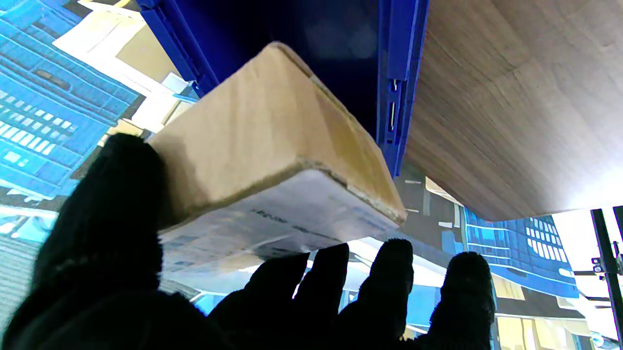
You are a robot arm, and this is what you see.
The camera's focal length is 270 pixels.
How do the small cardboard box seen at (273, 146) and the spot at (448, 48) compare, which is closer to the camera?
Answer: The small cardboard box seen at (273, 146) is in front.
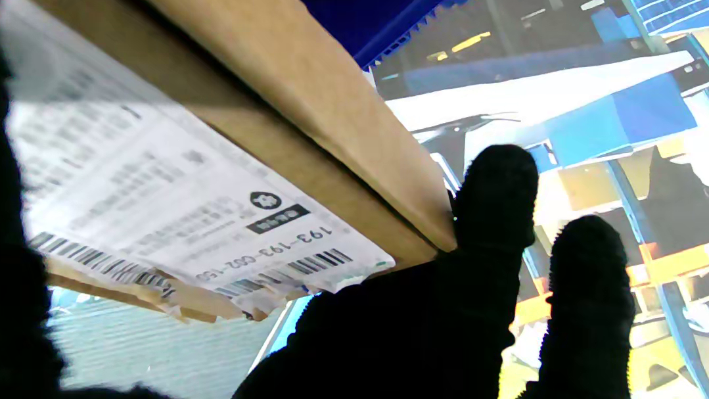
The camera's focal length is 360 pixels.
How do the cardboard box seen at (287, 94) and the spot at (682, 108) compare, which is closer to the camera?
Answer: The cardboard box seen at (287, 94) is in front.
